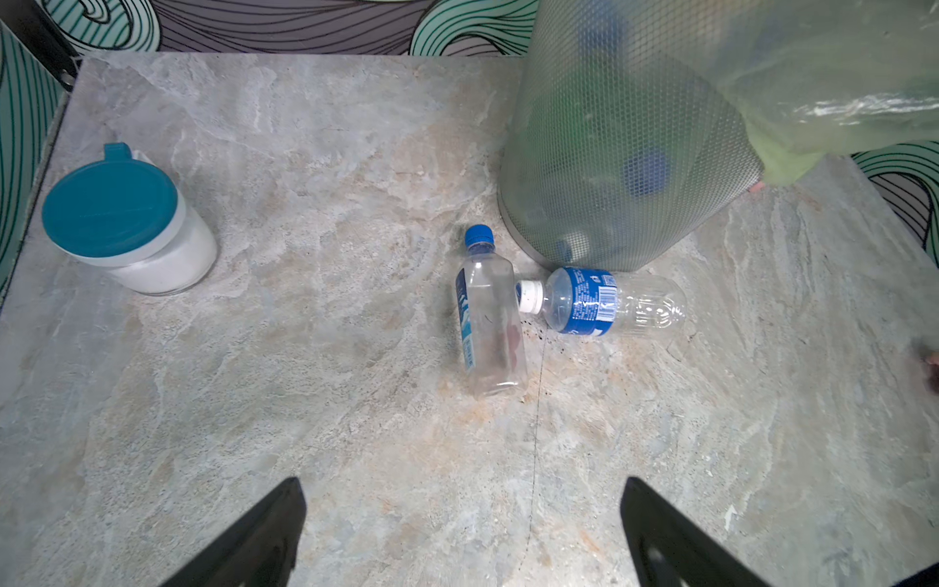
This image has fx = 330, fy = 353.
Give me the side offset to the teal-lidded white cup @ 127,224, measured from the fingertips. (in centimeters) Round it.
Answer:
Left 25 centimeters
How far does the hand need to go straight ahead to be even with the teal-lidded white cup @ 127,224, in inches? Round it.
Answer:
Approximately 8 inches
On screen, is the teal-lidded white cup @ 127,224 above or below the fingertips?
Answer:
Above
